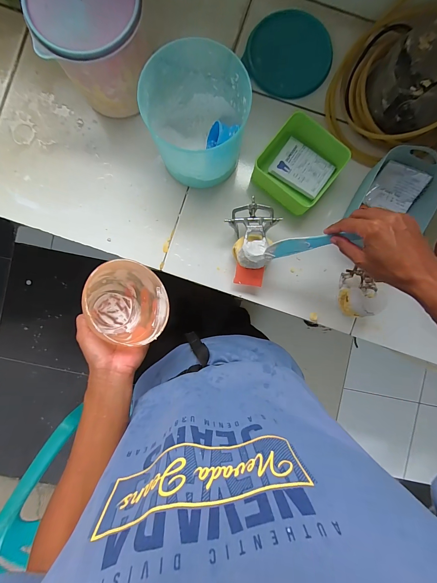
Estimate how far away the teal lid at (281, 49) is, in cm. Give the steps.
Opposite edges: (241, 57), (332, 57)
Real size: about 17.9 cm
Size in the image = 332 - 241 = 91 px
Focal length: about 270 px
Distance from the camera = focal length * real size / size in the image = 270 * 17.9 / 91 = 53.1 cm
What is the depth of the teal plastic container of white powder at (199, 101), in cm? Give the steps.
Opposite edges: (194, 37), (194, 188)
Real size: about 25.9 cm
Size in the image = 188 - 37 = 151 px
Distance from the camera = focal length * real size / size in the image = 270 * 25.9 / 151 = 46.3 cm
